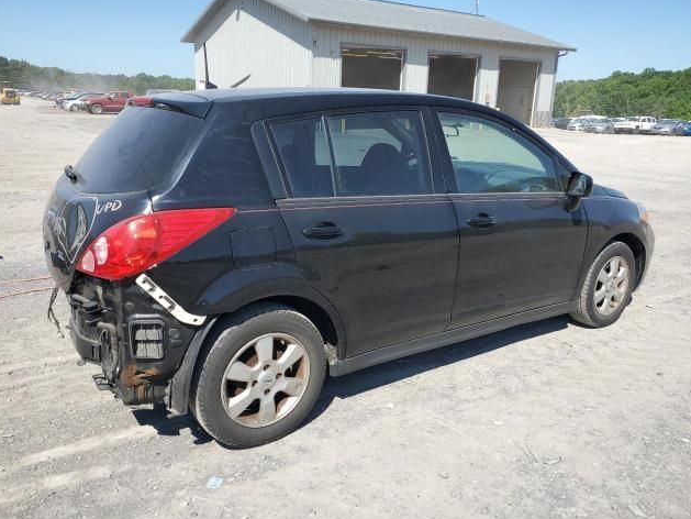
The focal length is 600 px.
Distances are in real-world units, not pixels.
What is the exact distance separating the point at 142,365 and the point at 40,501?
2.42 feet

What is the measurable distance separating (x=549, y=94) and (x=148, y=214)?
35075 mm

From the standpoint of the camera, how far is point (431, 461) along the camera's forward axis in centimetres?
307

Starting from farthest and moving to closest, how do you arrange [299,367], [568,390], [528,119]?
[528,119], [568,390], [299,367]

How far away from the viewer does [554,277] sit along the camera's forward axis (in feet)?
14.1

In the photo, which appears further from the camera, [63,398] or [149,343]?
[63,398]

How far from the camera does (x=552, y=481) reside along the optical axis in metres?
2.93

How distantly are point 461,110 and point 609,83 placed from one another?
267ft

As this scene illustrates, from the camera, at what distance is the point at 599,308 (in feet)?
15.8

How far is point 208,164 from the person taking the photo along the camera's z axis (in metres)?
2.89

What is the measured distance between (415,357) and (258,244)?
6.03ft

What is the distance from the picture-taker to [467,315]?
388 cm

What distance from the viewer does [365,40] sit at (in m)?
25.9

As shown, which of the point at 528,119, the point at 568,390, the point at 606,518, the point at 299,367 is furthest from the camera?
the point at 528,119

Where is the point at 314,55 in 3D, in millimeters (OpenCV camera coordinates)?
(-1262, -8360, 24582)

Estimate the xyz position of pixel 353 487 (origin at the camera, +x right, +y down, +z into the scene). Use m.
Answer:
(0.04, 1.09, 2.85)

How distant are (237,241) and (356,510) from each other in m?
1.35

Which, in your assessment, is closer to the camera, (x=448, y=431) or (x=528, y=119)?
(x=448, y=431)

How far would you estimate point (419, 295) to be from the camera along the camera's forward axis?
357 cm

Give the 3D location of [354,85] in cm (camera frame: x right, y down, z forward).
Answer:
(59, -1177, 4049)

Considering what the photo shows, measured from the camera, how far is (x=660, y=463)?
3078 mm

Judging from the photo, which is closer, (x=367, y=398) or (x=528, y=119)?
(x=367, y=398)

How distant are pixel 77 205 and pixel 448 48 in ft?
92.3
